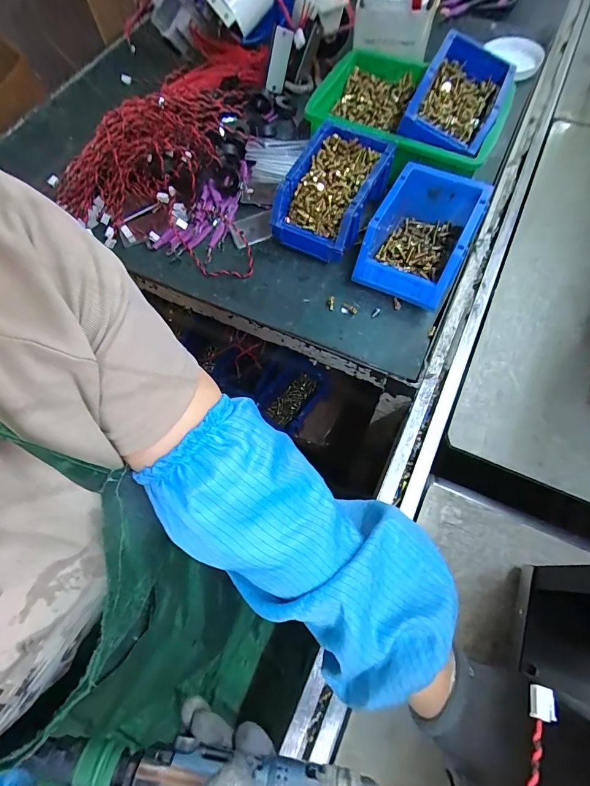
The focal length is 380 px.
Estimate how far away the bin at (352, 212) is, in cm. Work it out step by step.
Edge pixels: (363, 134), (293, 250)
Physical size ≈ 17.9 cm
Size in pixels = √((363 − 293)² + (250 − 134)²) = 135 px
Distance from the camera = focal length × physical size / size in pixels = 380 × 17.9 / 135 = 50.4 cm
